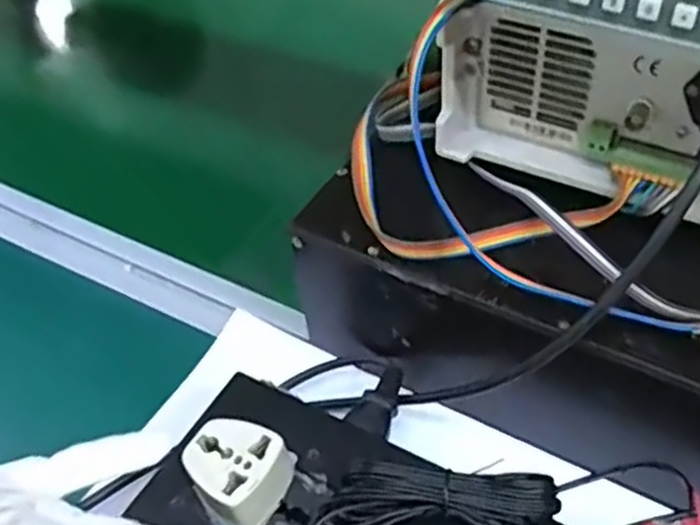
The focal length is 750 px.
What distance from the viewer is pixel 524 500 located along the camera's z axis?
1.028 ft

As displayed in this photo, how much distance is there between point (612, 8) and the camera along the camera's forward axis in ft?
0.886

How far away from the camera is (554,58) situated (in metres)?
0.345

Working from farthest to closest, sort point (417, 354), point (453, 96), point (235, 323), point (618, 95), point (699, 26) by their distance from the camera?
point (235, 323)
point (417, 354)
point (453, 96)
point (618, 95)
point (699, 26)

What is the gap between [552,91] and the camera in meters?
0.359

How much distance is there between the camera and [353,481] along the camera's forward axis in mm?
325

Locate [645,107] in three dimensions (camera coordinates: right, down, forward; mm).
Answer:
(136, -72, 334)

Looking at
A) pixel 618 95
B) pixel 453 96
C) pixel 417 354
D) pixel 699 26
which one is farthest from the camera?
pixel 417 354

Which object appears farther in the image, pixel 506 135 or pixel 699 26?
pixel 506 135

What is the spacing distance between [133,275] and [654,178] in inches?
13.88

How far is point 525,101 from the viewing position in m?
0.369

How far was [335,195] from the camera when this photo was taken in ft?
1.314

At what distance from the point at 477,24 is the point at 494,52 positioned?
0.057 ft

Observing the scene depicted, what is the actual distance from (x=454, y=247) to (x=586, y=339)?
76mm

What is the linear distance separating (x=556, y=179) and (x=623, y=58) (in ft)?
0.230

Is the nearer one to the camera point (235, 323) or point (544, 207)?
point (544, 207)

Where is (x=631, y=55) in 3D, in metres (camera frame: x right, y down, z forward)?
(0.124, -0.091, 0.321)

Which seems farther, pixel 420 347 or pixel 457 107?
pixel 420 347

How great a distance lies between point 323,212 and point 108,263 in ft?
0.692

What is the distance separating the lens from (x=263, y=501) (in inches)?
13.36

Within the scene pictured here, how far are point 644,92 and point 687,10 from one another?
0.076m

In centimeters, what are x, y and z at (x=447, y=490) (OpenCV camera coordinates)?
(4.2, 9.7, 31.4)

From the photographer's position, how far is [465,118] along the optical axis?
391mm
